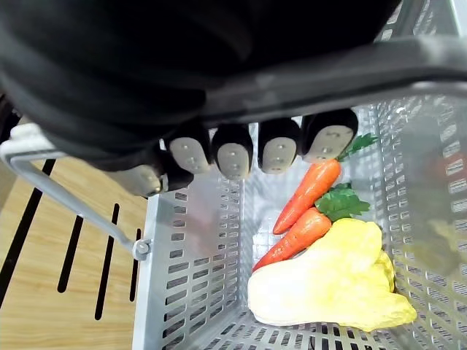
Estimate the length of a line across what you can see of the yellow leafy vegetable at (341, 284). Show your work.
Actual span: about 16.2 cm
Opposite edges: (260, 320), (390, 264)
Apparent span = sqrt((390 - 260)^2 + (320 - 264)^2) = 142 px
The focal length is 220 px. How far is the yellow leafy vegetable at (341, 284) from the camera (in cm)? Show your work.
Depth = focal length * actual span / apparent span = 220 * 16.2 / 142 = 25.1 cm
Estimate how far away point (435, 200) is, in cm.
16.0
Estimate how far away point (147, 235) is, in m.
0.19
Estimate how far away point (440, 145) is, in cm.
15.1
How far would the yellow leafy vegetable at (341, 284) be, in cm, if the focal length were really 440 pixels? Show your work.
Depth = focal length * actual span / apparent span = 440 * 16.2 / 142 = 50.2 cm
